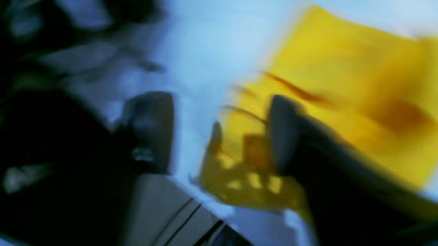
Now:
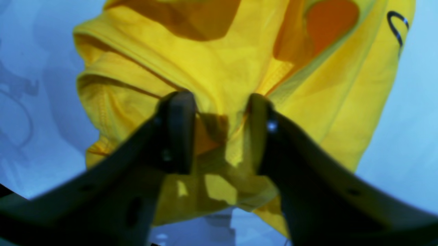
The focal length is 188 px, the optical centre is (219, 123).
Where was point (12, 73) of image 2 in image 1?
[168, 88]
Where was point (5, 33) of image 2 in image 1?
[170, 66]
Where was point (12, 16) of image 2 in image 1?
[176, 57]
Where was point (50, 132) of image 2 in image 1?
[178, 128]
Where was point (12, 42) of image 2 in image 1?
[173, 71]
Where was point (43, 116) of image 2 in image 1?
[177, 117]
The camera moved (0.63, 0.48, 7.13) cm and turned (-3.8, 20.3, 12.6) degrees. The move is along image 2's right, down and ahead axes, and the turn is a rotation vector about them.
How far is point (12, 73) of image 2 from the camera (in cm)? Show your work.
Same point in image 1: (168, 88)
Lens distortion: too large to triangulate
Depth ≈ 17.3 cm
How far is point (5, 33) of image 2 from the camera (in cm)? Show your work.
Same point in image 1: (170, 66)
Lens distortion: too large to triangulate
Depth ≈ 16.6 cm
